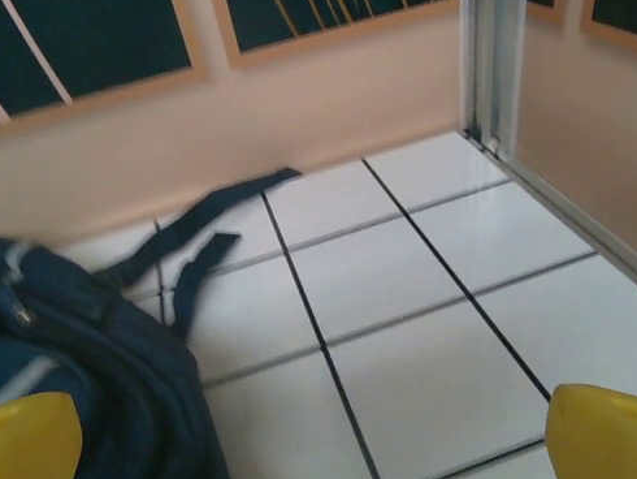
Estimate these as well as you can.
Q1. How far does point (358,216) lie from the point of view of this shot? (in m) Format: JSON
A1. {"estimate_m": 0.422}

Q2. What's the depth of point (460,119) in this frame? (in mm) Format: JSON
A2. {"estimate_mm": 532}

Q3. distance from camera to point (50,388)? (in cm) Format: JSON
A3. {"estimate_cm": 23.9}

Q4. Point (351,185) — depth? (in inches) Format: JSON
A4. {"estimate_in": 18.0}

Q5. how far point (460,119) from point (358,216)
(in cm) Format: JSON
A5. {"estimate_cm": 19.1}

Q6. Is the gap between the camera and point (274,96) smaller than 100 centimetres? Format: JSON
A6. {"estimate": true}

